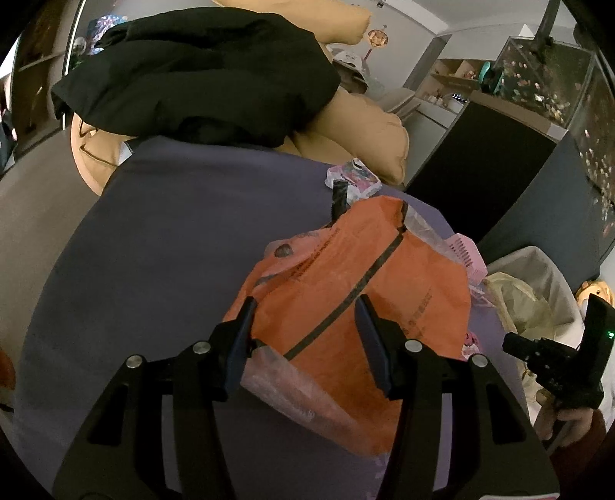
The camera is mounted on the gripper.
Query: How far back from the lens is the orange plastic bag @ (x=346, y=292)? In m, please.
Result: Somewhere near 0.121 m.
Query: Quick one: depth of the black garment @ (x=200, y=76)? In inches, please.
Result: 9.8 in from the camera.
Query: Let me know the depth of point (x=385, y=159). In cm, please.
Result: 45.4 cm.
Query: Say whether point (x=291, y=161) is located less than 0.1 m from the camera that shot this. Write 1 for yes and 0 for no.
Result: 0
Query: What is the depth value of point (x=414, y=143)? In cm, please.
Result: Its depth is about 228.6 cm.
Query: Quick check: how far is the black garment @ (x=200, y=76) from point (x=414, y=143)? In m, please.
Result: It's about 2.630 m.
